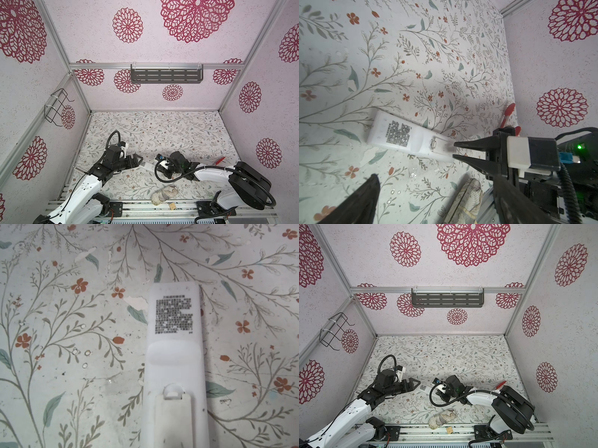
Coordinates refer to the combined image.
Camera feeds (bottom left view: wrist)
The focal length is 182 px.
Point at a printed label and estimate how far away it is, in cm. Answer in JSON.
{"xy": [173, 316], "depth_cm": 15.9}
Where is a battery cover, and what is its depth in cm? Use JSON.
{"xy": [173, 424], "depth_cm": 12.0}
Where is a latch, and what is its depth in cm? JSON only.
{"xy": [173, 393], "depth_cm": 13.3}
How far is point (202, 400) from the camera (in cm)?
13.1
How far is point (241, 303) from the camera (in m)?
0.182
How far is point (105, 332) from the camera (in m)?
0.179
